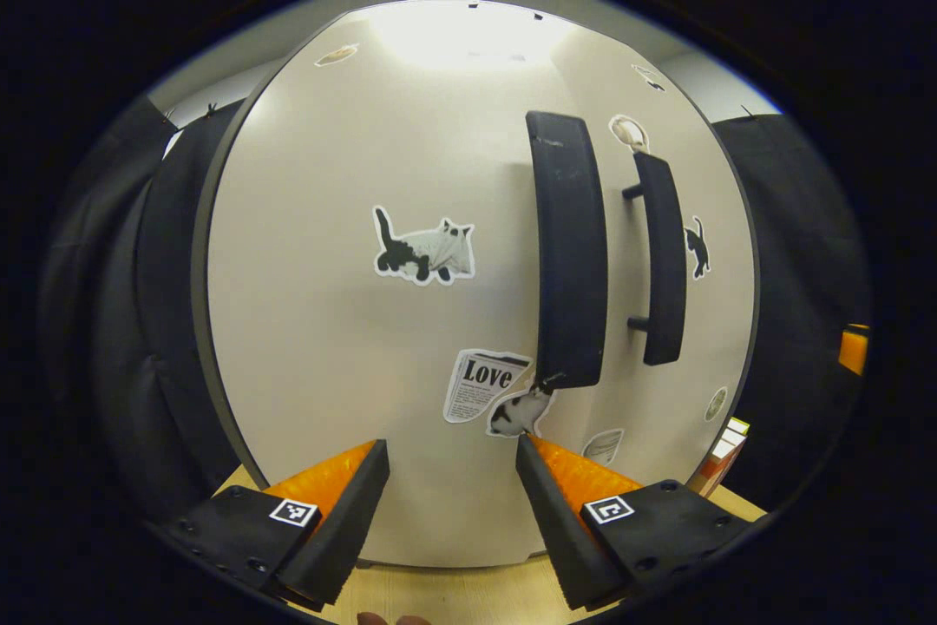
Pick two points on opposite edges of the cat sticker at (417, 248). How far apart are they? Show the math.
Physical span ~ 5.3 cm
Edge pixels: (378, 242), (474, 259)
Span in pixels = sqrt((474 - 378)**2 + (259 - 242)**2) = 97 px
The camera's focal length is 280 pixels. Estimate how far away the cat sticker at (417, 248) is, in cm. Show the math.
Depth = focal length * physical span / span in pixels = 280 * 5.3 / 97 = 15.3 cm
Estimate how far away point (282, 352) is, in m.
0.149
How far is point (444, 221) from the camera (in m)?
0.142
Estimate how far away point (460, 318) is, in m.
0.150
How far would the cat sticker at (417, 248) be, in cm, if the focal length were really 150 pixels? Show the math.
Depth = focal length * physical span / span in pixels = 150 * 5.3 / 97 = 8.2 cm
